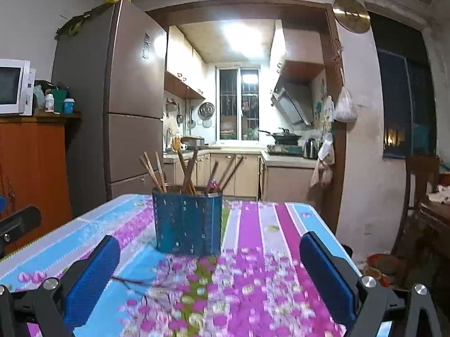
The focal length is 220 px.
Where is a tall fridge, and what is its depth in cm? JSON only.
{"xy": [110, 65], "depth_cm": 90.4}
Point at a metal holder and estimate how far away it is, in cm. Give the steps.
Position in the image: (187, 221)
Edge pixels: (154, 220), (221, 222)
Size in pixels = sqrt((221 - 154)**2 + (222 - 220)**2) = 67 px
Actual size ~ 13.9 cm
Distance = focal length * actual size / size in pixels = 220 * 13.9 / 67 = 45.6 cm
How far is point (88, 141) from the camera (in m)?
1.01
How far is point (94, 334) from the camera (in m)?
0.21
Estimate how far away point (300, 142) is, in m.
2.35
